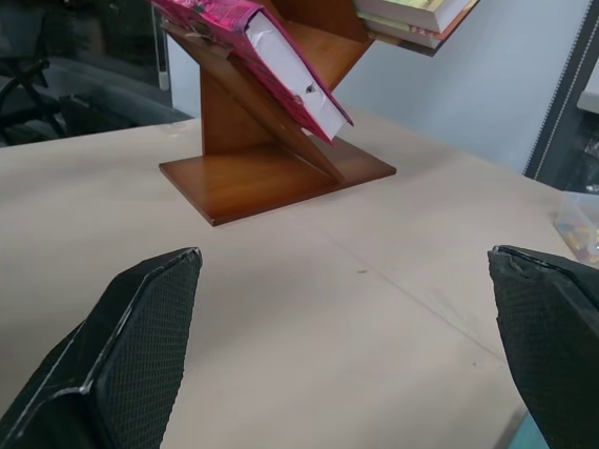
Q1. Give the depth of point (582, 334) relative to the camera. [meters]
A1. I'd estimate 0.065 m.

Q2. Does the book at (250, 47) sit beyond the 0.5 m mark from the camera? (Y/N)
A2. N.

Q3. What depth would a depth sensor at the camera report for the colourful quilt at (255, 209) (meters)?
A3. I'd need a view that shows the colourful quilt, and this one doesn't.

